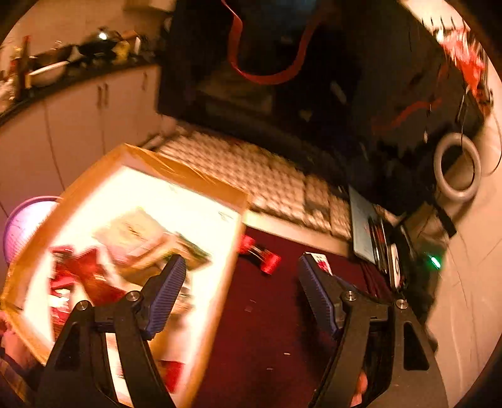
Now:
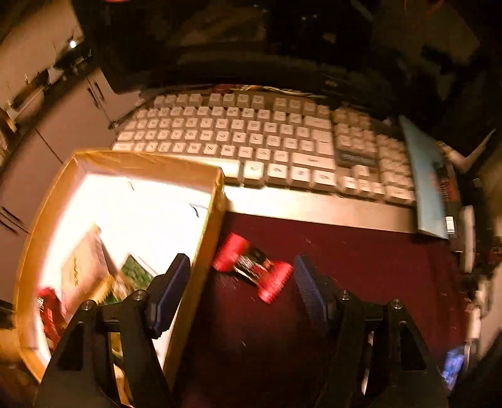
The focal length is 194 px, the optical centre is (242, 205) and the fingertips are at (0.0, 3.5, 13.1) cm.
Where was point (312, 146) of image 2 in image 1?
[292, 195]
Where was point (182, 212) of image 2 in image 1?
[215, 215]
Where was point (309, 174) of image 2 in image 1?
[290, 210]
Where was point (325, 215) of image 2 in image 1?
[297, 236]
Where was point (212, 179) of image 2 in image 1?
[239, 200]
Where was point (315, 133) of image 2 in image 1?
[294, 187]
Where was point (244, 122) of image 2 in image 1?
[253, 169]
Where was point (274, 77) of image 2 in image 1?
[270, 145]
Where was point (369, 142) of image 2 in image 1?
[326, 198]
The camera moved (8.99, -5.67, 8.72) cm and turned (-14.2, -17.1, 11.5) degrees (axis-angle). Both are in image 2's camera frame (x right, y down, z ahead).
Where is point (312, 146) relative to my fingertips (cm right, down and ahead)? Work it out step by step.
Match in image 1: (292, 195)
Lens distortion: too large to triangulate
Estimated depth: about 18.0 cm
Right of the camera: about 7.1 cm
Down from the camera: about -5.9 cm
From the fingertips = (right, down, depth) - fingertips = (7.1, -5.9, 18.0) - (0.0, 3.5, 13.1) = (7.1, -9.4, 4.9) cm
Between the fingers? no
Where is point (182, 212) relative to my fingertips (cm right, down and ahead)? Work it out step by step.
Match in image 1: (215, 215)
Lens distortion: small
Without the rotation = (215, 215) rotated by (14.2, 17.1, -11.5) degrees = (271, 166)
Shift in x = 271 - 182 = 89 px
Pixels from centre = 271 - 242 = 29 px
Depth = (focal length * move right - pixels from centre * move ahead) / shift = (194 * 8.99 - 29 * 8.72) / 89 = (1744.06 - 252.88) / 89 = 1491.18 / 89 = 16.8 cm
Right of the camera: about -5.3 cm
Down from the camera: about 0.5 cm
From the fingertips = (right, down, depth) - fingertips = (-5.3, 0.5, 16.8) - (0.0, 3.5, 13.1) = (-5.3, -3.0, 3.7) cm
Between the fingers? no
